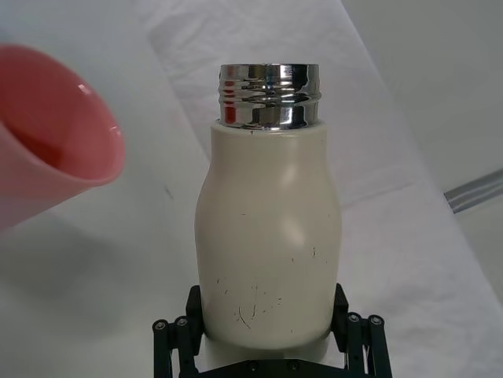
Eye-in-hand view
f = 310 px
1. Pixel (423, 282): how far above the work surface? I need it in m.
It's 0.216 m up.
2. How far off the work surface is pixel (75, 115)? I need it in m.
Its height is 0.073 m.
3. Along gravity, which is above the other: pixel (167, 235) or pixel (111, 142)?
It's pixel (111, 142).
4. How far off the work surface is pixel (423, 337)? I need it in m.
Its height is 0.176 m.
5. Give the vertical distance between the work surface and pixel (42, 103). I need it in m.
Its height is 0.066 m.
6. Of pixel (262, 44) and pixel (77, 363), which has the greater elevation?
Pixel (262, 44) is higher.
